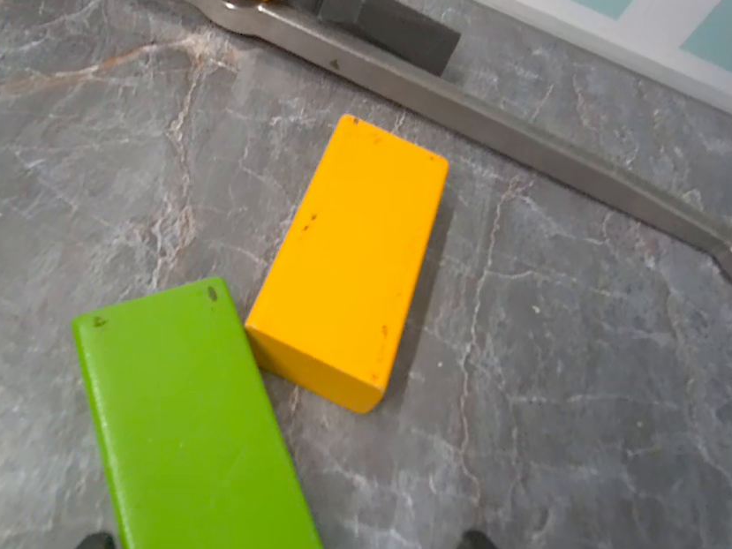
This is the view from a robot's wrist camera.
What's the depth of the green block at (203, 492) in this frame? 9.5 cm
Point to a yellow-orange block. (349, 261)
